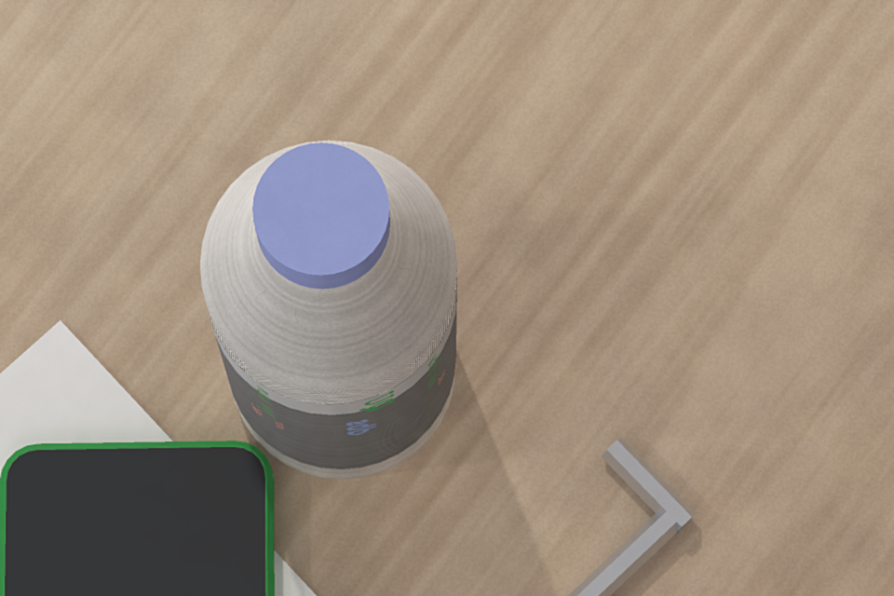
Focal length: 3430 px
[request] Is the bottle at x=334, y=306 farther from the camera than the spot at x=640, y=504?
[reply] no
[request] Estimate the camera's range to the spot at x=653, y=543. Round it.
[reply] 89 cm
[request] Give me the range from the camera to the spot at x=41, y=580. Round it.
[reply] 89 cm
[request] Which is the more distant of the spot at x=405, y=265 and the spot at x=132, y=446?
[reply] the spot at x=132, y=446
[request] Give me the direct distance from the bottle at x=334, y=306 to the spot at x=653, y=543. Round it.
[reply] 16 cm
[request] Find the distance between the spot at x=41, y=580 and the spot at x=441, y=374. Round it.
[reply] 12 cm
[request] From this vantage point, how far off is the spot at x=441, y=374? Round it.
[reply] 85 cm
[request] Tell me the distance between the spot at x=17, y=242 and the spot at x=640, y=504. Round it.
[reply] 18 cm
